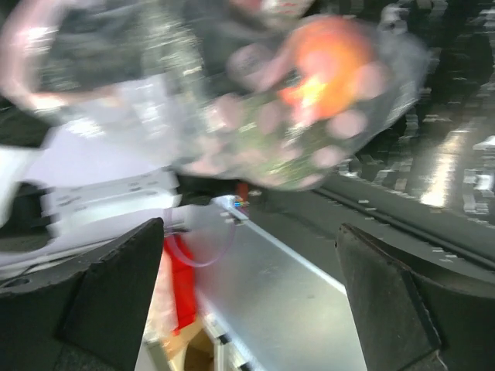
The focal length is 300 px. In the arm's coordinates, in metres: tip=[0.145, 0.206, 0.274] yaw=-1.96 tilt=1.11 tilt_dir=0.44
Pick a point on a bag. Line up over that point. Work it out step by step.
Bag: pixel (255, 117)
Going straight down, the gripper lands at: (473, 173)
Gap right in the picture: about -0.076 m
Gap up in the picture: about 0.054 m
Picture right, in the arm's axes = (cos(yaw), sin(yaw)) = (cos(-1.96), sin(-1.96)) = (-0.379, -0.925)
Picture up, in the arm's axes = (-sin(yaw), cos(yaw)) = (0.925, -0.379)
Move = gap right * picture right + gap up * picture up = -0.076 * (-0.379, -0.925) + 0.054 * (0.925, -0.379) = (0.079, 0.050) m
Goal = tip + move = (0.145, 0.206) + (0.079, 0.050) = (0.224, 0.256) m
Distance to move = sqrt(0.079^2 + 0.050^2) = 0.093 m
Lined up before moving (within 0.02 m)? 0.093 >= 0.02, so no
